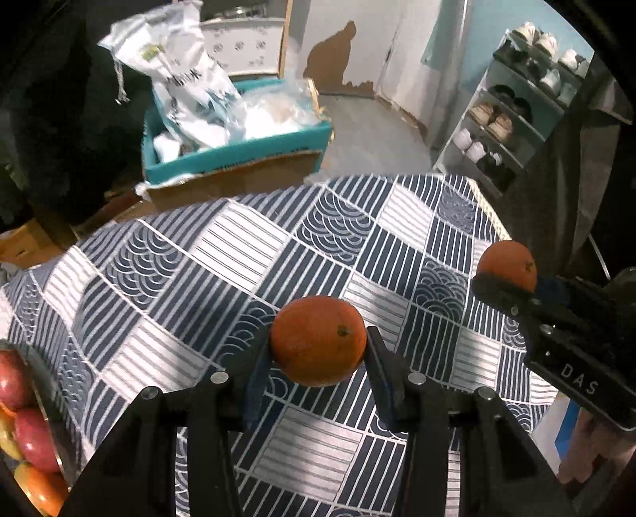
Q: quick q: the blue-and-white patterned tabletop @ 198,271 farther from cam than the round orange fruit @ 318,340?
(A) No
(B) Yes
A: (B) Yes
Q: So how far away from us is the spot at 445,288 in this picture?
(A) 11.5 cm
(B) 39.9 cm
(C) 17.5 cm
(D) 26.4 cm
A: (D) 26.4 cm
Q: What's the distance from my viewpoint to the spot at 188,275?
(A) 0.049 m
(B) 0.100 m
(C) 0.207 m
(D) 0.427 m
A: (C) 0.207 m
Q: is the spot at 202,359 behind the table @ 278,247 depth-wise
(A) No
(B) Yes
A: (A) No
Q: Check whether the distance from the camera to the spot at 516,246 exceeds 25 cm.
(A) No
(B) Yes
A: (A) No
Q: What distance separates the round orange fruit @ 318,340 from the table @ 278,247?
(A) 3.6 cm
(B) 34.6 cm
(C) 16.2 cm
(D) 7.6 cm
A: (C) 16.2 cm
